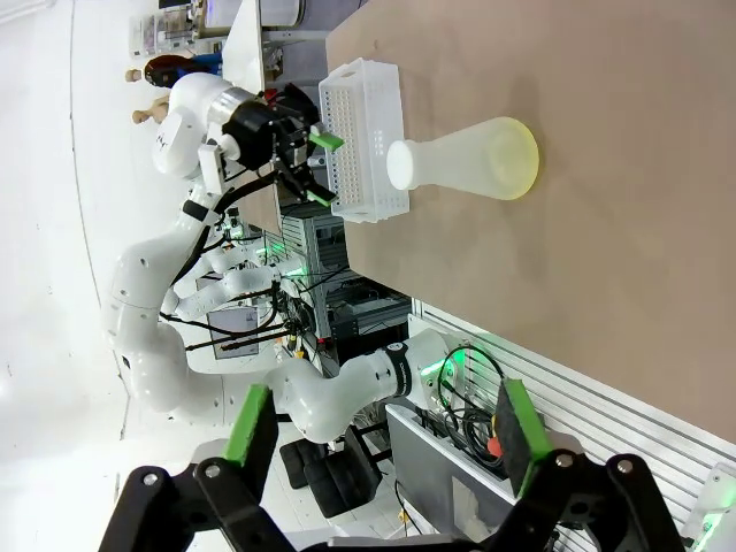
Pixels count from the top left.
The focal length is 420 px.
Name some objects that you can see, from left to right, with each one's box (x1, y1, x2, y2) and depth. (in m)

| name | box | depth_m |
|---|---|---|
| black office chair | [279, 439, 328, 489] | 3.032 |
| white plastic basket | [319, 59, 409, 222] | 0.813 |

